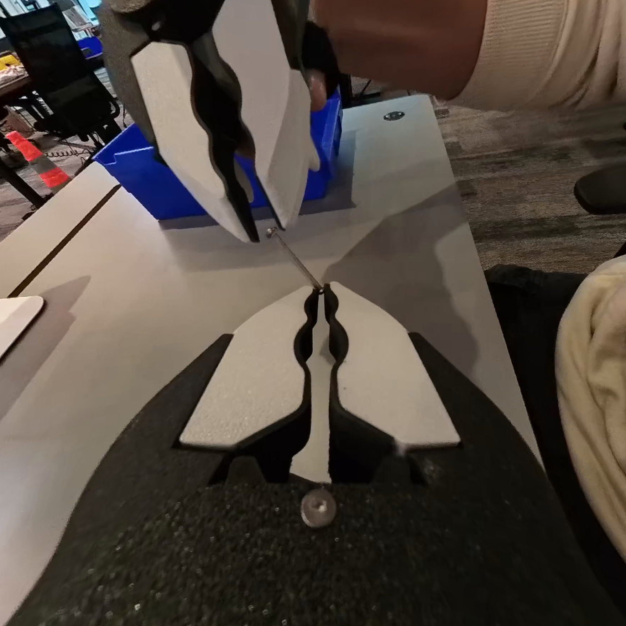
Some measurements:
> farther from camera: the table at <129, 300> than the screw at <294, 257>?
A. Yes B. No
A
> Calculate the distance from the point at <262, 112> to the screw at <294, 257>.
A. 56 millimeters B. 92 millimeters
B
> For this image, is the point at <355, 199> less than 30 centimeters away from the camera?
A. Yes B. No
B
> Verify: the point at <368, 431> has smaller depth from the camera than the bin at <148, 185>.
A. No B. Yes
B
